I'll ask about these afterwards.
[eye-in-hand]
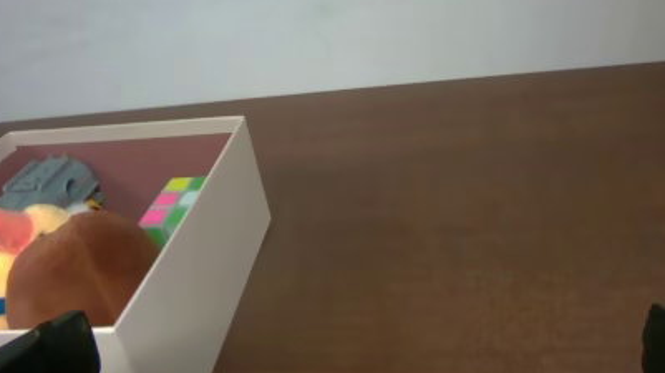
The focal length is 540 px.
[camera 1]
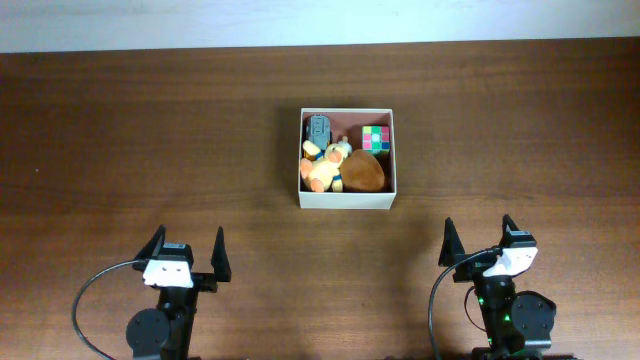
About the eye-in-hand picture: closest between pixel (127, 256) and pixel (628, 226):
pixel (127, 256)
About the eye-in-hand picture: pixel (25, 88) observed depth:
66.4cm
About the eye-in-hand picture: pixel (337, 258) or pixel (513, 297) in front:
pixel (513, 297)
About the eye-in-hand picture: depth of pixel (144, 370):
25.1cm
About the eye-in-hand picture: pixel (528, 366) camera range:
28.7cm
